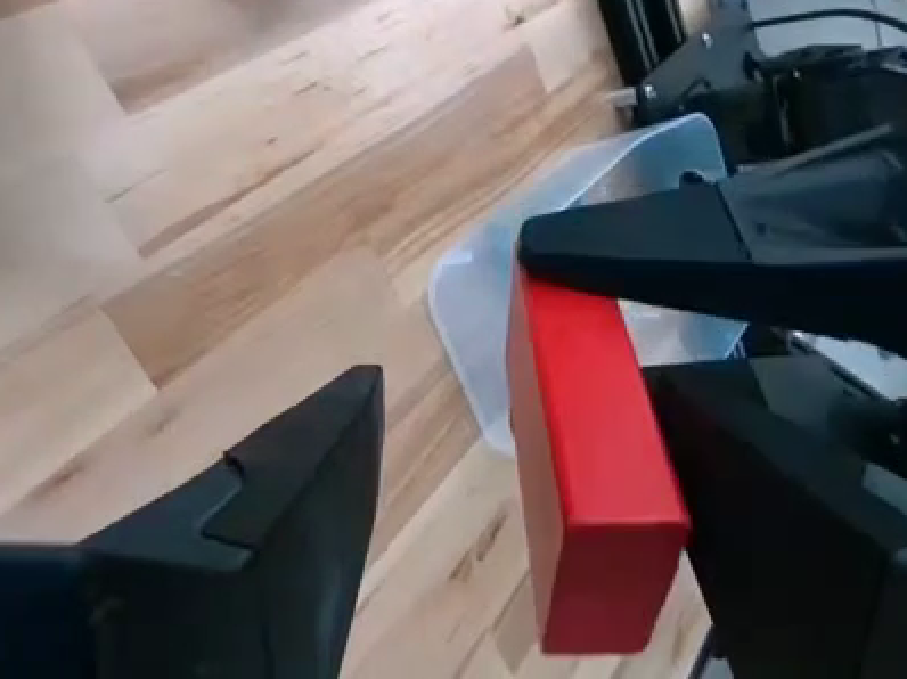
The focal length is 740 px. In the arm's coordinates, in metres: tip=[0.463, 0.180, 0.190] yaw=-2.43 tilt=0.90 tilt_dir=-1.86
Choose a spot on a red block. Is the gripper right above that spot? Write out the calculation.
Red block: at (586, 438)
Spot straight below the gripper: (533, 404)
Gap right in the picture ≈ -0.002 m
Gap up in the picture ≈ -0.004 m
Picture right, in the arm's axes = (cos(yaw), sin(yaw)) = (cos(-2.43), sin(-2.43)) = (-0.757, -0.653)
Picture up, in the arm's axes = (-sin(yaw), cos(yaw)) = (0.653, -0.757)
Move = gap right * picture right + gap up * picture up = -0.002 * (-0.757, -0.653) + (-0.004) * (0.653, -0.757) = (-0.001, 0.004) m
New position = tip + move = (0.463, 0.180) + (-0.001, 0.004) = (0.462, 0.184) m
Length of the move = sqrt((-0.001)^2 + 0.004^2) = 0.004 m
Lined up (within 0.02 m)? 0.004 < 0.02, so yes
